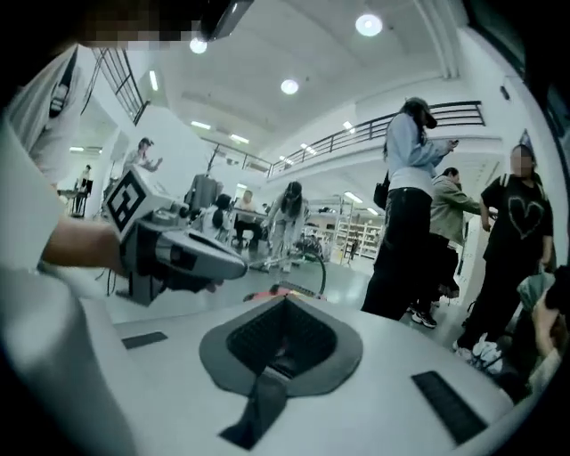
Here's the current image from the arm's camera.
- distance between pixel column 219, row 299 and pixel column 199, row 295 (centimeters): 15
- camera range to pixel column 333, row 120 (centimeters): 350
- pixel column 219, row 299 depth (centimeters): 86
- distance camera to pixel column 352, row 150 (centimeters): 269
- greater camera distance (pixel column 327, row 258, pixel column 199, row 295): pixel column 327, row 258
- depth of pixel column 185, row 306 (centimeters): 67
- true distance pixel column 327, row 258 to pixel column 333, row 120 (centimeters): 421
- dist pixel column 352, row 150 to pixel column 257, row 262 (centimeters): 310
